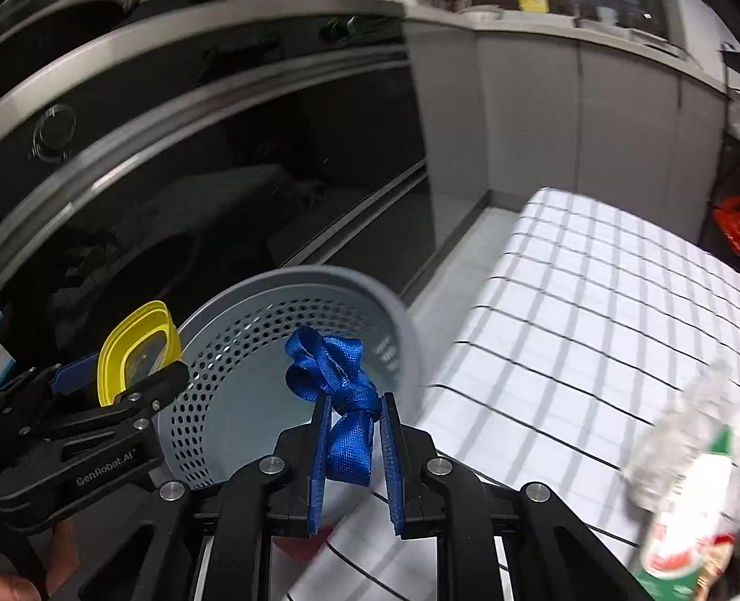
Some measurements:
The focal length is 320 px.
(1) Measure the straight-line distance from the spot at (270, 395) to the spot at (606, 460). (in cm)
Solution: 39.1
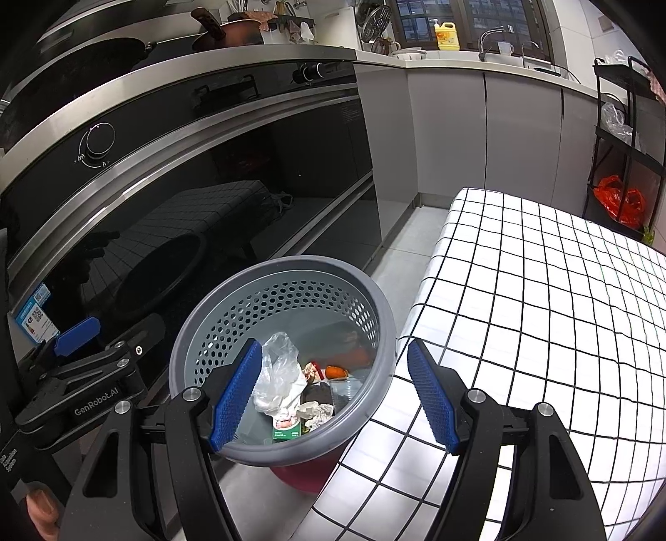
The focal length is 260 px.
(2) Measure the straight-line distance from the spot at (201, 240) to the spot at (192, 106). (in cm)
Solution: 21.3
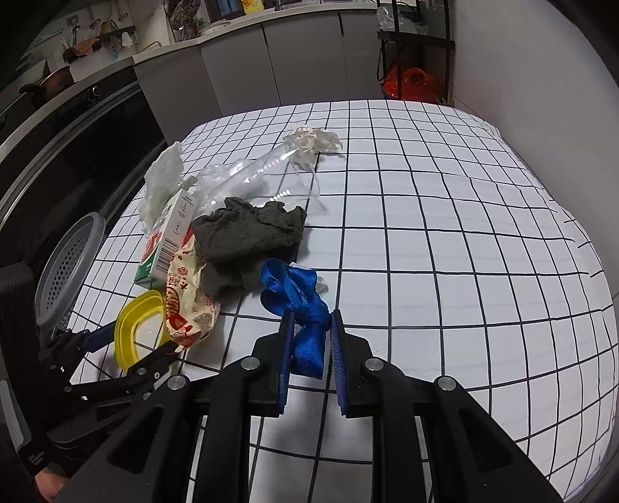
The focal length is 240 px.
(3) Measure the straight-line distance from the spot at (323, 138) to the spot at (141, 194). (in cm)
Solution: 34.9
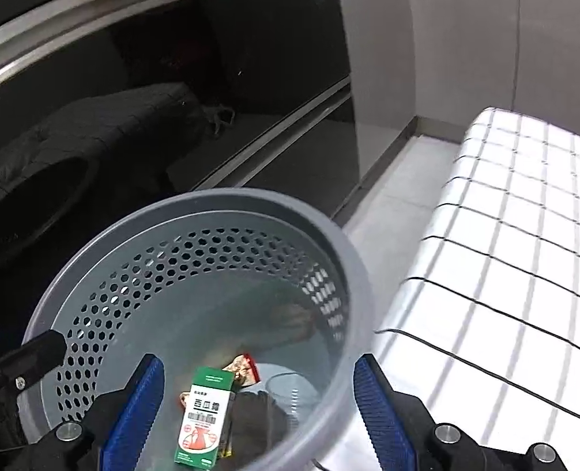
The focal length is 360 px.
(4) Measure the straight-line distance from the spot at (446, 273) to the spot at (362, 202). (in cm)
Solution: 77.4
